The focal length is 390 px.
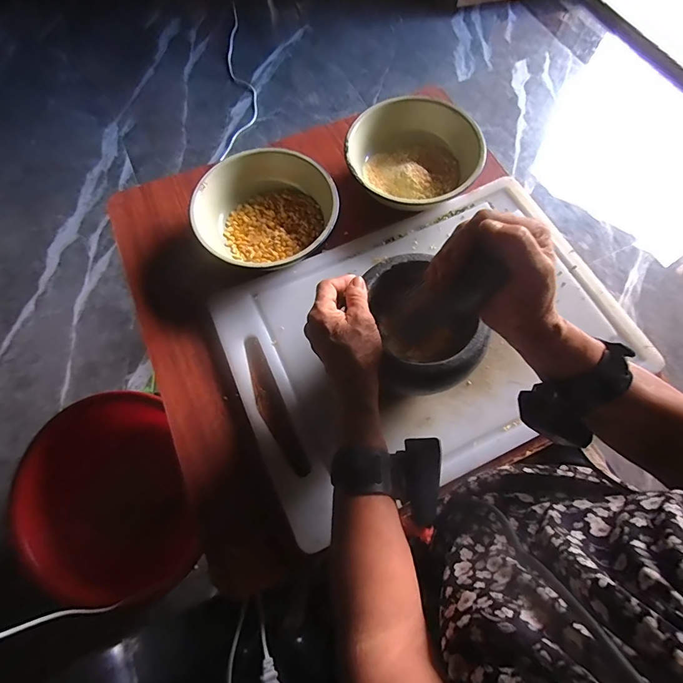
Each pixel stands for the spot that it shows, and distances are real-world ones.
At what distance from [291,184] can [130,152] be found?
943mm

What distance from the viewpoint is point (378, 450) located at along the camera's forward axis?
0.33 meters

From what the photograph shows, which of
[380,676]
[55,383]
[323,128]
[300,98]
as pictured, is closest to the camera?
[380,676]

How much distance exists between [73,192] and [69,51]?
623 mm

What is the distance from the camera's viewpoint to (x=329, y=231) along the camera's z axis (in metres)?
0.50

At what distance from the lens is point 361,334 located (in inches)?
13.70

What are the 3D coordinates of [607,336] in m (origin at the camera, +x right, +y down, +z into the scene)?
(0.336, -0.007, 0.491)

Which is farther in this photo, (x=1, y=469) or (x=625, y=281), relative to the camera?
(x=625, y=281)

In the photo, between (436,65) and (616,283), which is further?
(436,65)

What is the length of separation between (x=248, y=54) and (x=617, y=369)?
156.5cm

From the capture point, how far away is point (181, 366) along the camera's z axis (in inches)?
19.07

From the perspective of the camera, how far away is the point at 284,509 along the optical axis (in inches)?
16.13

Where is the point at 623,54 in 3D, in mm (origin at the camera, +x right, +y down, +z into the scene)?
(1314, -1340, 1807)

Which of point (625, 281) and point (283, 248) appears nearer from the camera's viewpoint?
point (283, 248)

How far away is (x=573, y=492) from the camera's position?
0.35 m

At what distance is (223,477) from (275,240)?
0.31 metres

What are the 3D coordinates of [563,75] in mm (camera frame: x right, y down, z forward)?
(844, -1013, 1475)

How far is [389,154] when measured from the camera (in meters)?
0.61

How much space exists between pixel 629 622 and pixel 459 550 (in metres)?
0.14

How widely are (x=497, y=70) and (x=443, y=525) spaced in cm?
168.3

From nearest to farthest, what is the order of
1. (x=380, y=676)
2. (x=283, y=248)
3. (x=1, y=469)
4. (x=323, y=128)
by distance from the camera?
(x=380, y=676) → (x=283, y=248) → (x=323, y=128) → (x=1, y=469)

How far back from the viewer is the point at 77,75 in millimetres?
1324

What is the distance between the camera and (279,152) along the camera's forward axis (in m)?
0.53
